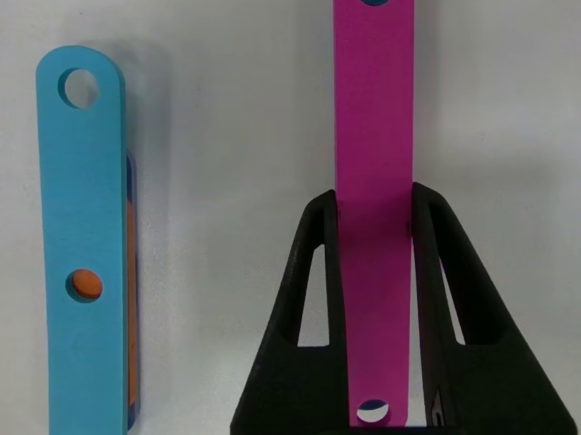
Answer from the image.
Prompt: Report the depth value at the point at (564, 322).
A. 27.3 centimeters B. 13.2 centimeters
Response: B. 13.2 centimeters

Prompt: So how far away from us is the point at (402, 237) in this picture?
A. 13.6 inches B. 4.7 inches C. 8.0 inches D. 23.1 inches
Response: B. 4.7 inches

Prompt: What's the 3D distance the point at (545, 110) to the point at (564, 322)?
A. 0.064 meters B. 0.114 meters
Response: A. 0.064 meters

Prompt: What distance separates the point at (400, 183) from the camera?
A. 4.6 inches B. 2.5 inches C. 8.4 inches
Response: A. 4.6 inches

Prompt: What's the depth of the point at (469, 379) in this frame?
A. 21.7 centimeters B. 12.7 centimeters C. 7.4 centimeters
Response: C. 7.4 centimeters

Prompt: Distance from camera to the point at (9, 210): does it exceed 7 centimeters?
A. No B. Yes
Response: B. Yes

